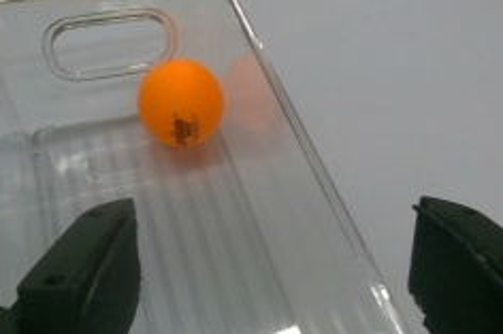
I'm wondering whether the orange ping-pong ball is less wide than 1 inch. (Y/N)
N.
